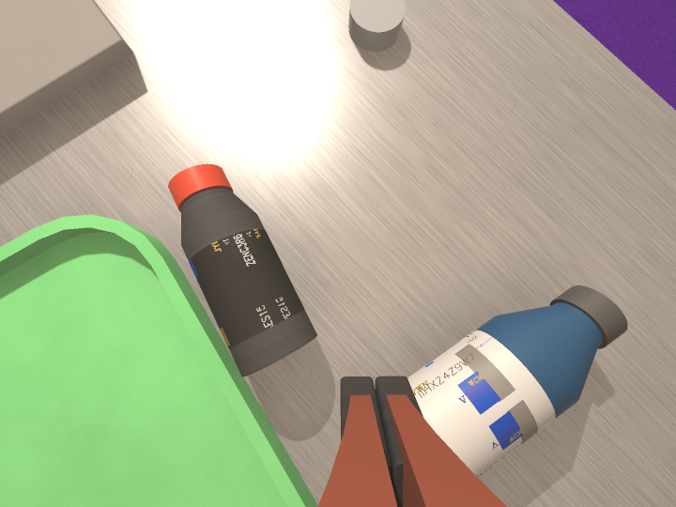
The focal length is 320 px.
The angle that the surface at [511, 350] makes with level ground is 41 degrees.
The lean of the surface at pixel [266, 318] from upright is 75 degrees.
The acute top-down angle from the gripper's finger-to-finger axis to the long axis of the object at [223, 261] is 63 degrees.
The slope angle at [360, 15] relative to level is 0 degrees.
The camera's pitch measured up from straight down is 8 degrees.
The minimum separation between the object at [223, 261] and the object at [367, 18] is 12 cm.
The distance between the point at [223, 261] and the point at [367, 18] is 17 cm.
